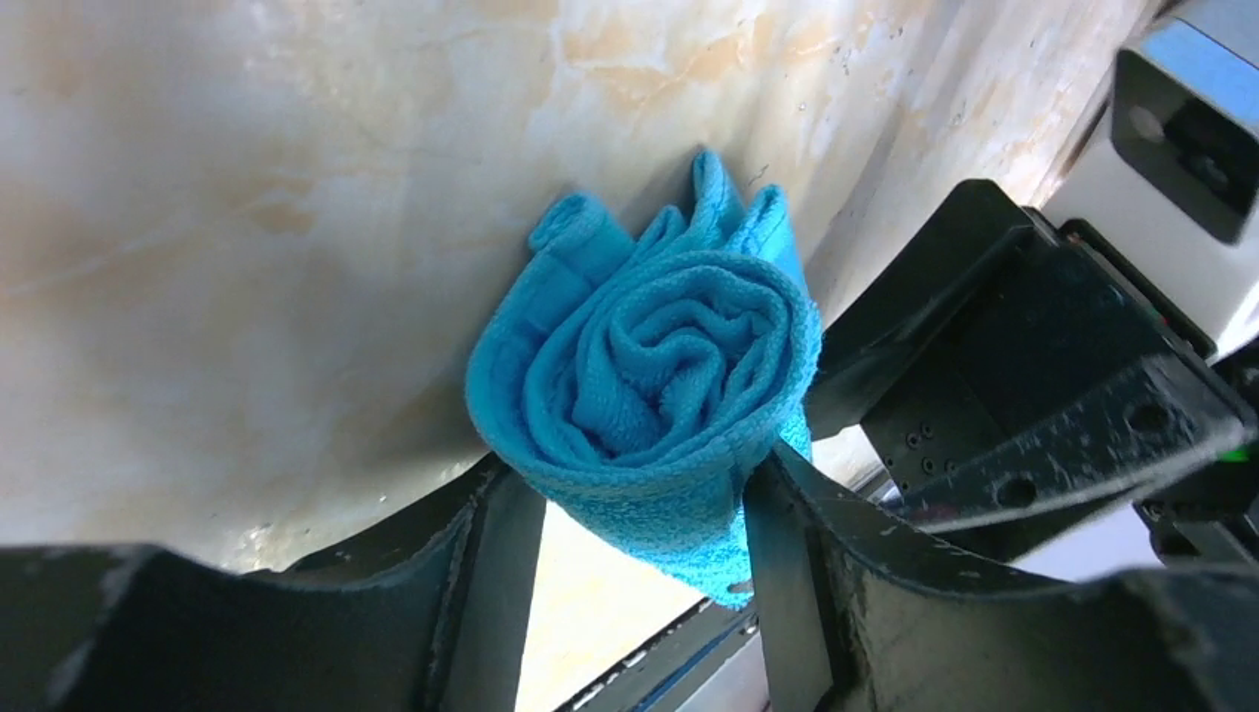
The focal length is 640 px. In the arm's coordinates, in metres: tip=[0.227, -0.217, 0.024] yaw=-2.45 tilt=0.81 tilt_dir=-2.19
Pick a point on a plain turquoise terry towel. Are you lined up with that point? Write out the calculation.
Plain turquoise terry towel: at (645, 362)
Where the gripper would land if lowered straight down: (585, 399)
Error right in the image ≈ -0.007 m (measured parallel to the ground, though from here the point appears right of the landing spot)
Error up in the image ≈ 0.031 m
Image right, in the arm's axes = (cos(yaw), sin(yaw)) = (cos(-2.45), sin(-2.45)) = (-0.770, -0.638)
Image up, in the arm's axes = (-sin(yaw), cos(yaw)) = (0.638, -0.770)
Move = error right × image right + error up × image up = -0.007 × (-0.770, -0.638) + 0.031 × (0.638, -0.770) = (0.025, -0.019) m
New position = tip + move = (0.227, -0.217) + (0.025, -0.019) = (0.252, -0.236) m
Length of the move = √(0.025² + (-0.019)²) = 0.031 m
Lined up (within 0.02 m)? 0.031 ≥ 0.02, so no
